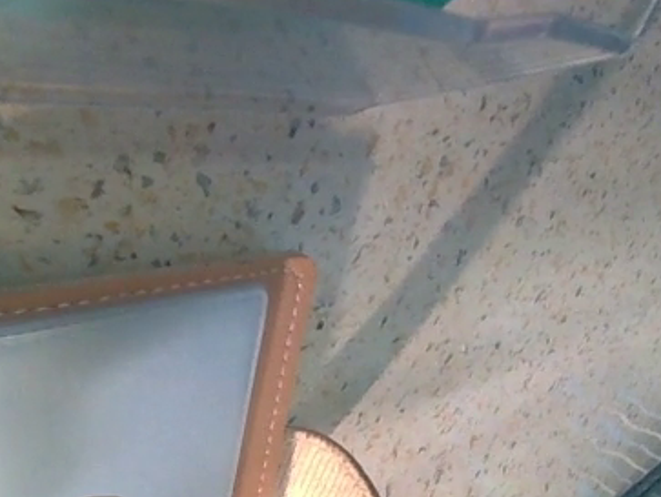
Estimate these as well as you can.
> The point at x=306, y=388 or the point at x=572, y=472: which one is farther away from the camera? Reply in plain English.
Probably the point at x=572, y=472.
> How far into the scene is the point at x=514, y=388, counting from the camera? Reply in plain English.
That's 233 mm.
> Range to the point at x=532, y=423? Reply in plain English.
I'd say 258 mm.
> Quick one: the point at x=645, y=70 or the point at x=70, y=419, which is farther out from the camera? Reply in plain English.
That's the point at x=645, y=70.
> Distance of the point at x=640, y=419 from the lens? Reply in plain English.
It's roughly 370 mm from the lens.
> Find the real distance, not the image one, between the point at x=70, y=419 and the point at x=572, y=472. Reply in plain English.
It comes to 277 mm.
